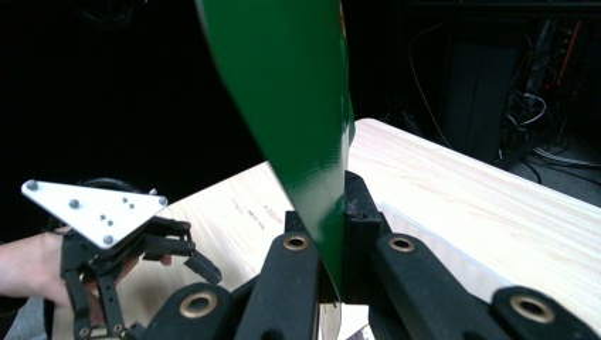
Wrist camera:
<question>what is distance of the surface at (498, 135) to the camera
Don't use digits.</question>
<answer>Forty-nine inches</answer>
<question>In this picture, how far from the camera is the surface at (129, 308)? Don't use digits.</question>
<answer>Fourteen inches</answer>
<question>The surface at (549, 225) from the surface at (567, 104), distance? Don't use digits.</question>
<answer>Fifty-seven inches</answer>
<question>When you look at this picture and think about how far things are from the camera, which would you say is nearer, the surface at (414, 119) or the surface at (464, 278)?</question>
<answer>The surface at (464, 278)</answer>
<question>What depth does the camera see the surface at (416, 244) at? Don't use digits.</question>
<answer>Three inches</answer>
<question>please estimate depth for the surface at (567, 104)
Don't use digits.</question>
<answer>Fifty-five inches</answer>
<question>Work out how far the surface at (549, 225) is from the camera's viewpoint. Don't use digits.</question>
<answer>Fourteen inches</answer>
